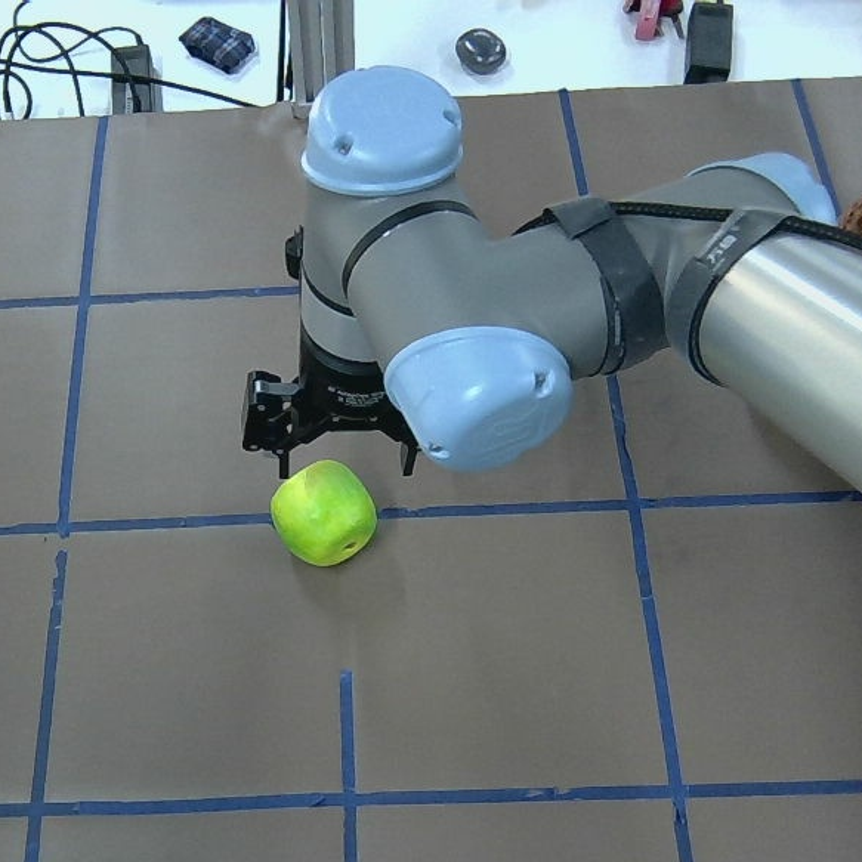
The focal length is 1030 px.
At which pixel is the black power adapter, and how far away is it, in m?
(710, 25), 1.179 m
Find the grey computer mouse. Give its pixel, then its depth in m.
(481, 51), 1.195 m
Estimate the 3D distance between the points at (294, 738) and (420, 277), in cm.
44.0
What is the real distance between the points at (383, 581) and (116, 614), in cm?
22.5
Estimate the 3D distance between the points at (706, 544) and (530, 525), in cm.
14.5
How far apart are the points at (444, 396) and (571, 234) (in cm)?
10.1
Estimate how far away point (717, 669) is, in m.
0.814
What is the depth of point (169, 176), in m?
1.050
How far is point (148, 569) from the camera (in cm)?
87.2
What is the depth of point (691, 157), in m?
1.028
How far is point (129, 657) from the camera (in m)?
0.841
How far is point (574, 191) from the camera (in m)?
1.012
